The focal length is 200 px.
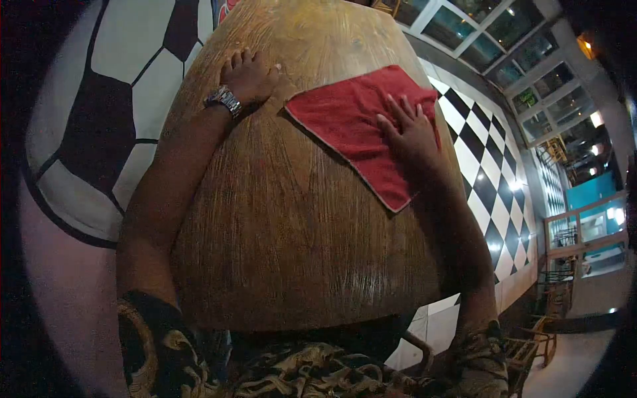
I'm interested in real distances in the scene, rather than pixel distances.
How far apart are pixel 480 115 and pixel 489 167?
835 millimetres

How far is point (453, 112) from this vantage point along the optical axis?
165.7 cm

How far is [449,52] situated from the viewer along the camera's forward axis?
224.9 cm

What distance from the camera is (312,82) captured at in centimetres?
35.8

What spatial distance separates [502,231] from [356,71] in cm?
204.5

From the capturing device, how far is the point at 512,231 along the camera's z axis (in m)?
1.527

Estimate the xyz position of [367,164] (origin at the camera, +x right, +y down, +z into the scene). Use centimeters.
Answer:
(6.2, -6.6, 34.5)

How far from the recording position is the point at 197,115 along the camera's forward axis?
271 mm

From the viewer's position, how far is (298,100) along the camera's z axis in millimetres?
338

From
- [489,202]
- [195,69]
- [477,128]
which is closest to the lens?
[195,69]

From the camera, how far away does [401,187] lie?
34.5 centimetres

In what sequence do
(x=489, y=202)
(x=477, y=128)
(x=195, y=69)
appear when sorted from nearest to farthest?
(x=195, y=69), (x=489, y=202), (x=477, y=128)

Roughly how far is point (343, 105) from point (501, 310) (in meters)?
2.089

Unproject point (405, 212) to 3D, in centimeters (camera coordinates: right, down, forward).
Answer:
(13.1, 1.8, 34.1)

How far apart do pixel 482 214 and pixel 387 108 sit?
5.375 ft

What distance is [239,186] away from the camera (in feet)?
0.920

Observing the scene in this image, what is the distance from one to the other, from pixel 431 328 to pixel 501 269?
3.190ft

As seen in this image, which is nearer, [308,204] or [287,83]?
[308,204]

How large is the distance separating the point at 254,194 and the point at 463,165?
1.756 metres

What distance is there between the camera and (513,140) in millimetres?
2015

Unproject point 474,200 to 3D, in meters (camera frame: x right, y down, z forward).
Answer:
(1.239, -0.015, 1.443)

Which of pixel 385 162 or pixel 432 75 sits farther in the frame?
pixel 432 75

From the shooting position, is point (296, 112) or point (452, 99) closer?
point (296, 112)
